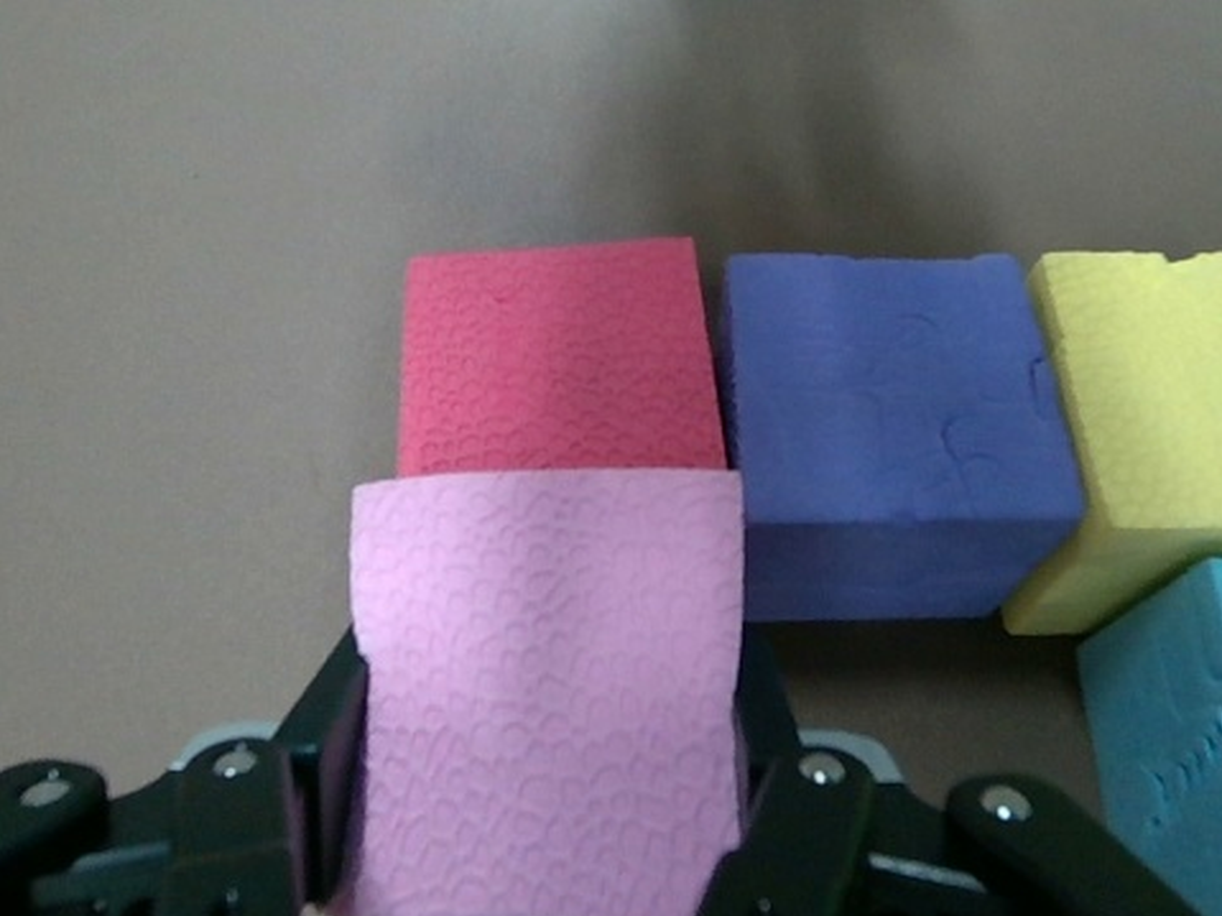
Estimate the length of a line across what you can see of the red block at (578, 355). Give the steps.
Actual size ≈ 5.9 cm
Opposite edges: (404, 360), (710, 352)
Size in the image = √((710 − 404)² + (360 − 352)²) = 306 px
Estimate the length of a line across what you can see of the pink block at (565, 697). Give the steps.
Actual size ≈ 5.0 cm
Opposite edges: (371, 692), (731, 702)
Size in the image = √((731 − 371)² + (702 − 692)²) = 360 px
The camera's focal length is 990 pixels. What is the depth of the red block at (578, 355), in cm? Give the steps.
Depth = focal length × actual size / size in the image = 990 × 5.9 / 306 = 19.1 cm
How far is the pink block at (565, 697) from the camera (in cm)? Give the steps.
Depth = focal length × actual size / size in the image = 990 × 5.0 / 360 = 13.8 cm
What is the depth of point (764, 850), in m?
0.095
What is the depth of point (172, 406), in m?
0.256
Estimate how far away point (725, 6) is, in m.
0.333
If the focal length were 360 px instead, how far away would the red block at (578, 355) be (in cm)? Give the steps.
Depth = focal length × actual size / size in the image = 360 × 5.9 / 306 = 6.9 cm
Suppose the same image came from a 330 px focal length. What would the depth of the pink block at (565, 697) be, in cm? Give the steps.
Depth = focal length × actual size / size in the image = 330 × 5.0 / 360 = 4.6 cm
